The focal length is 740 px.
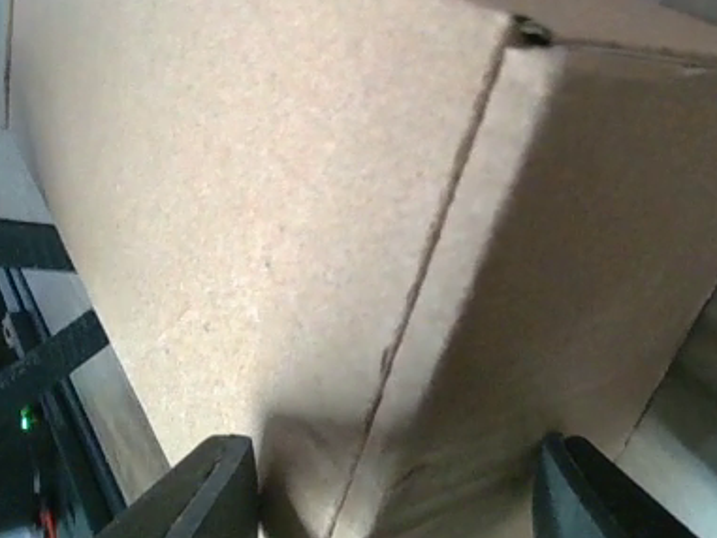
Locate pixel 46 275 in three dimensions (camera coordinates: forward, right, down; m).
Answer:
(0.402, -0.168, 0.003)

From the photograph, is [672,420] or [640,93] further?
[672,420]

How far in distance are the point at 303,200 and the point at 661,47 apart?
0.129ft

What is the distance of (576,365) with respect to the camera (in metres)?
0.08

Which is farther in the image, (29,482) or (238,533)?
(29,482)

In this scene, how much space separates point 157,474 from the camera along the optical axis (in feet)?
0.93

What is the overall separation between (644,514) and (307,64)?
2.21 inches

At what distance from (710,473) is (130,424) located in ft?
0.82

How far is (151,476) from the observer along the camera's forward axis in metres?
0.29

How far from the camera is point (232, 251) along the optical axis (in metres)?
0.10

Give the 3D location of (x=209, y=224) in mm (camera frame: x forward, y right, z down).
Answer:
(102, -21, -6)

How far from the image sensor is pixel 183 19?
0.336 ft

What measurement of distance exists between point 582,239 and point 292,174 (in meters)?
0.03

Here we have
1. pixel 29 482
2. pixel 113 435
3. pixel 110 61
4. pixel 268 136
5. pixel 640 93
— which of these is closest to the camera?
pixel 640 93

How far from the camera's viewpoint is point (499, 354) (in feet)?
0.23

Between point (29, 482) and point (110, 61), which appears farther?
point (29, 482)

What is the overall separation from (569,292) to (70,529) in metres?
0.35

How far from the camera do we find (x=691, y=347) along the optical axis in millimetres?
101

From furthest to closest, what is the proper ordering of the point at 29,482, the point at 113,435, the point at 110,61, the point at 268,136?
the point at 29,482 → the point at 113,435 → the point at 110,61 → the point at 268,136

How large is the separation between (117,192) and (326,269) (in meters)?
0.07

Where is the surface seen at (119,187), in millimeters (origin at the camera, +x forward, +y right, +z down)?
(133, -43, -15)

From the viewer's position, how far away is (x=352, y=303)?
0.07m

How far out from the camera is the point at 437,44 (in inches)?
2.37
